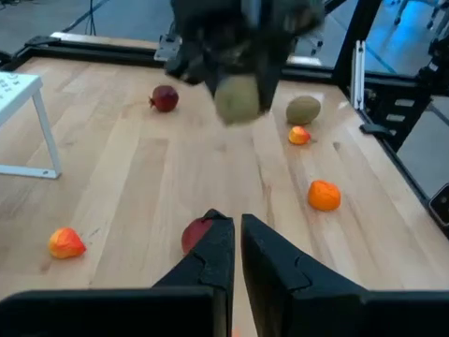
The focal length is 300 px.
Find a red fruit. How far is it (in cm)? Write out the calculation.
Location: (164, 99)
Opposite edges: (152, 92), (176, 104)
Size in the image = sqrt((176 - 152)**2 + (104 - 92)**2) = 27 px
Actual size ~ 4.6 cm
Depth = focal length * actual size / size in the image = 300 * 4.6 / 27 = 51.1 cm
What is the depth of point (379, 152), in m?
0.52
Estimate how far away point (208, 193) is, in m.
0.41
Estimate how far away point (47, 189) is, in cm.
38.3
